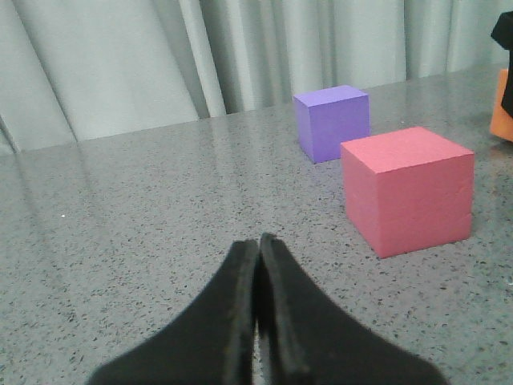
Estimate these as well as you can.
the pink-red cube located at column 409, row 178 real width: 3.3 inches
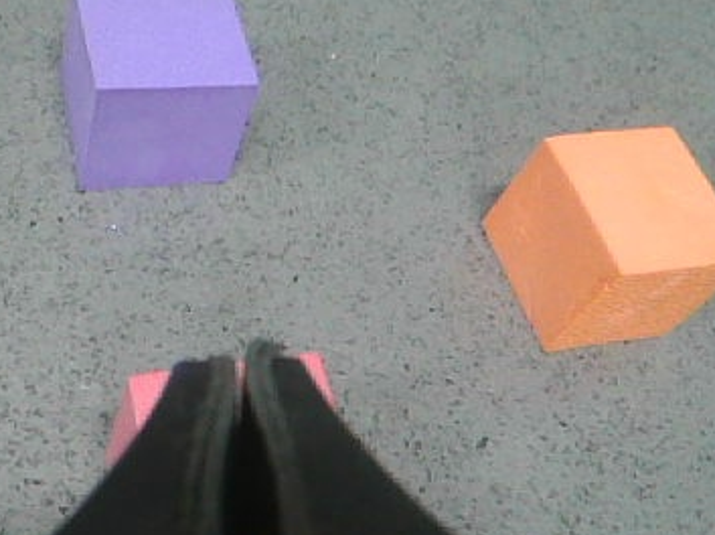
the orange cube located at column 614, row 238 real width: 3.2 inches
